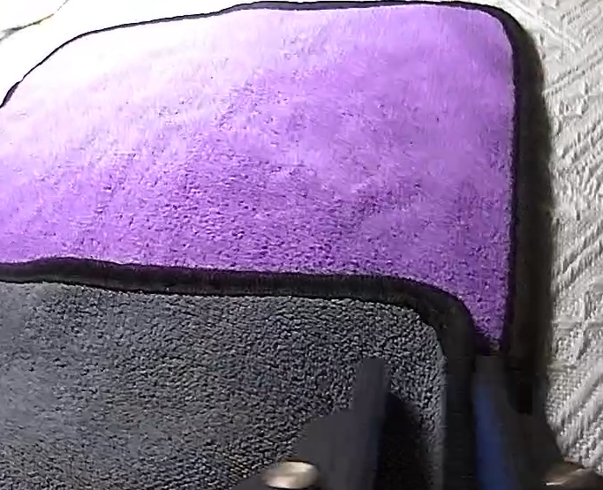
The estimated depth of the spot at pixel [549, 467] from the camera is 76 millimeters.
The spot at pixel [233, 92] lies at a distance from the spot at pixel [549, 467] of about 205 millimeters.
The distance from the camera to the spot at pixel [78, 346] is 159 millimeters.
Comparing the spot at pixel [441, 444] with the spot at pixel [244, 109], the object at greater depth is the spot at pixel [244, 109].
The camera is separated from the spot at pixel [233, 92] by 238 millimeters.
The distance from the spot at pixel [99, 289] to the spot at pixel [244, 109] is 98 millimeters.
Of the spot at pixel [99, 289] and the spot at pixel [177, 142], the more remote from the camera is the spot at pixel [177, 142].
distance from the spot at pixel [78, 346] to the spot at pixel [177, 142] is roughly 98 millimeters
